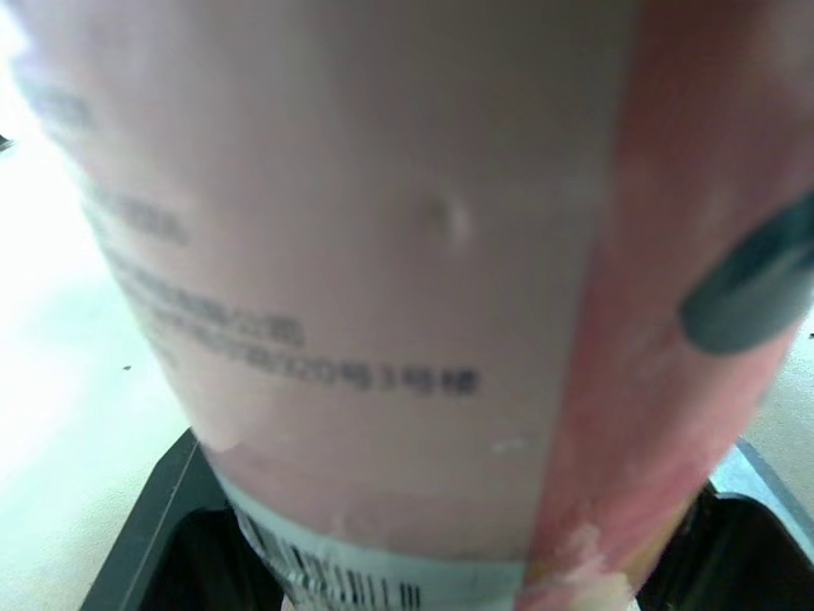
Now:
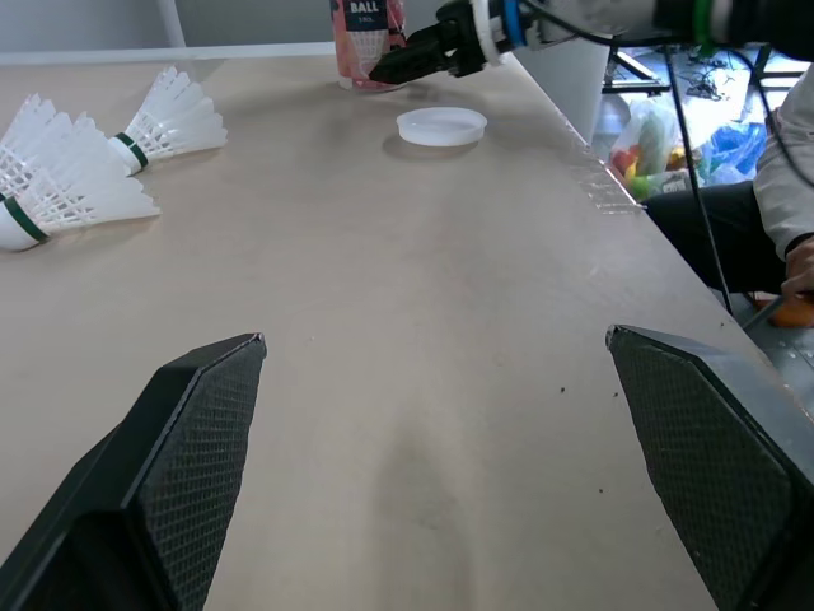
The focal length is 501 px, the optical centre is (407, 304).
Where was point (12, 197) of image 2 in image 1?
out of view
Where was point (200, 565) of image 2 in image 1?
on the gripper
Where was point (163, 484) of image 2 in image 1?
on the gripper
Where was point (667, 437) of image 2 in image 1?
on the gripper
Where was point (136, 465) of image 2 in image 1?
on the gripper
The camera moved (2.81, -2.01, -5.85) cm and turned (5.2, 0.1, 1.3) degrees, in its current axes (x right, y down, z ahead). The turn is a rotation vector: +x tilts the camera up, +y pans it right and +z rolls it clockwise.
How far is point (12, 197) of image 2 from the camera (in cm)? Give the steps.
Same point in image 1: out of view, so can't triangulate
Depth ≈ 27.0 cm
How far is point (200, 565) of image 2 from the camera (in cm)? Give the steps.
Same point in image 1: it moves with the camera, so can't triangulate
Depth ≈ 6.8 cm
